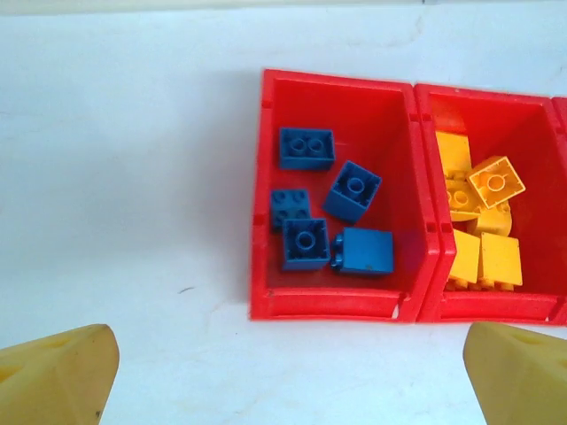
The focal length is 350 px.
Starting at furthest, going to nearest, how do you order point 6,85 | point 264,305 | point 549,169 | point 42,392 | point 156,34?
point 156,34 > point 6,85 > point 549,169 > point 264,305 > point 42,392

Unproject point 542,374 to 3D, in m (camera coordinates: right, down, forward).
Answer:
(0.049, 0.031, 0.066)

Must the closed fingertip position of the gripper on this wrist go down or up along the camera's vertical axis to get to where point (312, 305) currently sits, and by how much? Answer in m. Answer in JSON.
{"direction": "down", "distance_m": 0.028}

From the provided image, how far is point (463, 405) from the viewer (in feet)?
0.859

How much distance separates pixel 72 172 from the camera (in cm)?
29.4

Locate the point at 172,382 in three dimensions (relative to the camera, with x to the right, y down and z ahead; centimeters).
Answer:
(-7.9, 12.1, 24.5)

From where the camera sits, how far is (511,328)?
85 millimetres

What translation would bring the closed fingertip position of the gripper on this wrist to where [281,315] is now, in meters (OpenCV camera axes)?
(-0.003, 0.036, 0.145)

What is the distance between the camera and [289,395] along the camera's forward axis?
25.1cm

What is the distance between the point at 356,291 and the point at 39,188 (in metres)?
0.267

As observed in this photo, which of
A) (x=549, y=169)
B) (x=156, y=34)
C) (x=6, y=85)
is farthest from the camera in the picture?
(x=156, y=34)

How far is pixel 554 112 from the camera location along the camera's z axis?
280 mm

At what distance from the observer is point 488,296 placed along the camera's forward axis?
0.814 feet

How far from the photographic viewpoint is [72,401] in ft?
0.252

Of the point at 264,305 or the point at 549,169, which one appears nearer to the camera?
the point at 264,305

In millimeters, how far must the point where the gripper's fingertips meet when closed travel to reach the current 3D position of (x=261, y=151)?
160

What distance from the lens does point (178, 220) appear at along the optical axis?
0.289m

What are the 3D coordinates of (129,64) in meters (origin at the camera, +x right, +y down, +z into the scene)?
(-0.152, -0.146, 0.341)

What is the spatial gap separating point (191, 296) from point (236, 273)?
0.127 ft

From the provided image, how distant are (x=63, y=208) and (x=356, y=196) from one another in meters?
0.238

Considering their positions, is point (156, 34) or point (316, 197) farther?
point (156, 34)

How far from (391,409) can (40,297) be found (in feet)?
0.895

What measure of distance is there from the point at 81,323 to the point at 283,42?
327 millimetres

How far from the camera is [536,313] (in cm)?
25.7

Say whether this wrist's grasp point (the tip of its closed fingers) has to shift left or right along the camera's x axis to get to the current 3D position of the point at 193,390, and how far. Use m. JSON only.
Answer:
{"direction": "left", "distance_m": 0.066}

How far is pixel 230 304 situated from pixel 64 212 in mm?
155

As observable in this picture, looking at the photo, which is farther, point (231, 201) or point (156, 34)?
point (156, 34)
